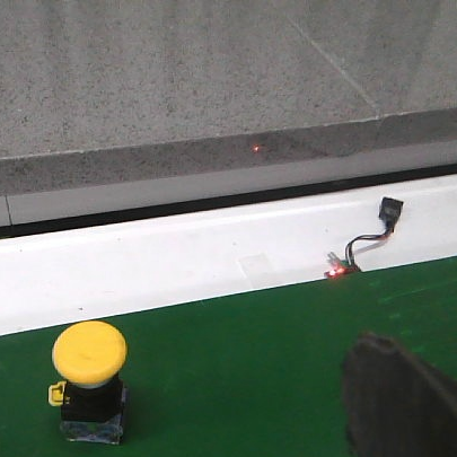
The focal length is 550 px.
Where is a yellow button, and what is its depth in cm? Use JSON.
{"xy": [89, 350], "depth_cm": 27.5}
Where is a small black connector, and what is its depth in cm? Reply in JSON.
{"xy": [390, 208], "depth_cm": 58.7}
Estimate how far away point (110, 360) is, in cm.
27.1
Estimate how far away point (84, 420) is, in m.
0.306
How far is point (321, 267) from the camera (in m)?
0.532
